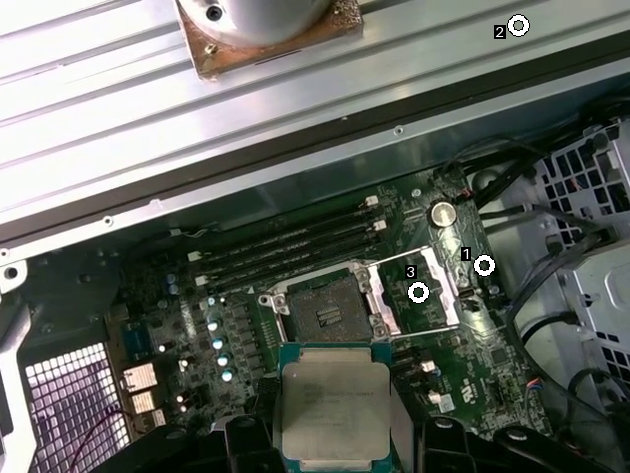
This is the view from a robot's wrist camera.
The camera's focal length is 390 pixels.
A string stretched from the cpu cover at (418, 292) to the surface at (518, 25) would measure 25.4 centimetres.
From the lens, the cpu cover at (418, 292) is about 31.8 centimetres away.
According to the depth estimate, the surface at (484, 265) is 31.9 centimetres from the camera.
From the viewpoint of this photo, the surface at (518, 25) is 34.4 centimetres away.
